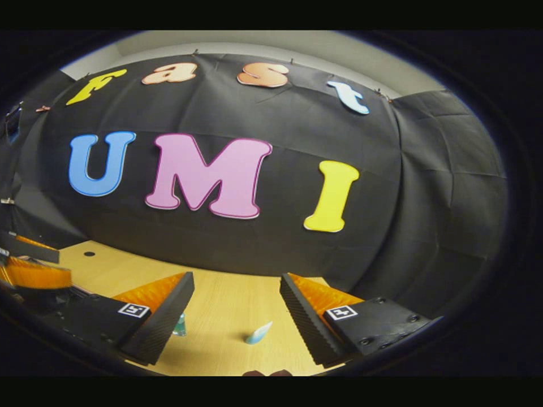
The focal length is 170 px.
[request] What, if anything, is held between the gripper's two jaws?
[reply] The gripper isn't holding anything; its jaws are open.
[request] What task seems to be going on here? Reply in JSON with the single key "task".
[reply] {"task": "reaching toward a small light-blue and white object with an open gripper"}
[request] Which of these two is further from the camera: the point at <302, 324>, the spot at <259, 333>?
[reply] spot at <259, 333>
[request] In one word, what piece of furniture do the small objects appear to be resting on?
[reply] Table
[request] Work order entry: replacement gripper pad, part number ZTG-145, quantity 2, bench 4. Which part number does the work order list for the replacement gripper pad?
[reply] The work order lists part number ZTG-145.
